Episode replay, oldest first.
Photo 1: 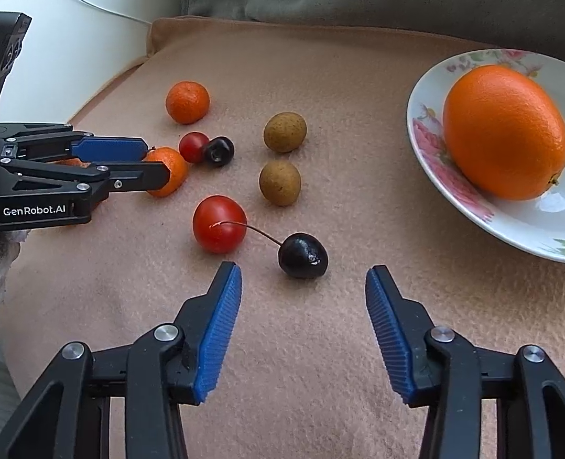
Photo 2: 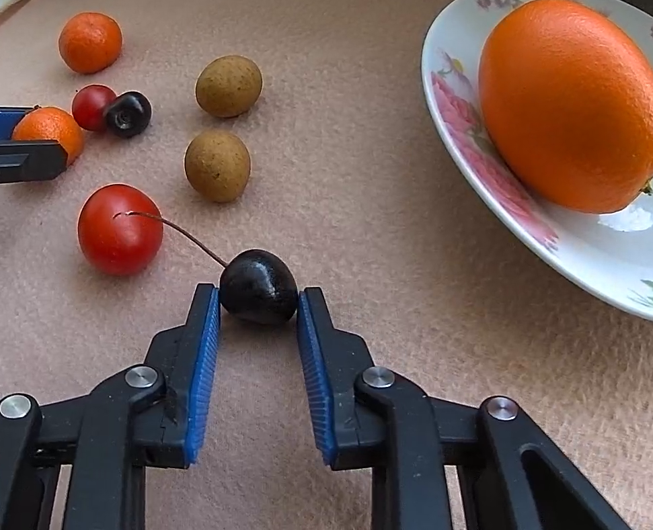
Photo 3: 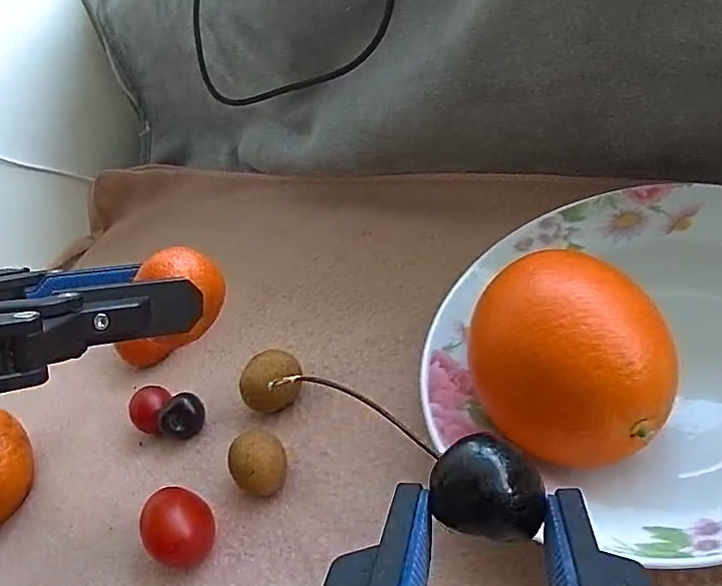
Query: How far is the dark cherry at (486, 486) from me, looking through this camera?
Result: 11.0 centimetres
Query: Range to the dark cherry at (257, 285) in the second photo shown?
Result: 11.5 centimetres
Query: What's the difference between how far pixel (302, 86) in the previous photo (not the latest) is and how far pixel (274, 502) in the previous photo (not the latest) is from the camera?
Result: 7.2 centimetres
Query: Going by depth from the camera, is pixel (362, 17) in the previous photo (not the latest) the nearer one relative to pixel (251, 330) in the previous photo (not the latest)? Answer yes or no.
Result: no
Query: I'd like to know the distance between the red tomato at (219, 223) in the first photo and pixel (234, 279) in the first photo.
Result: 6.5 centimetres
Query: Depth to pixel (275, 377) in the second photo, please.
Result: 12.2 centimetres
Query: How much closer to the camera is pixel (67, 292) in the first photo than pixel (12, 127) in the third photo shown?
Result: 26.1 centimetres
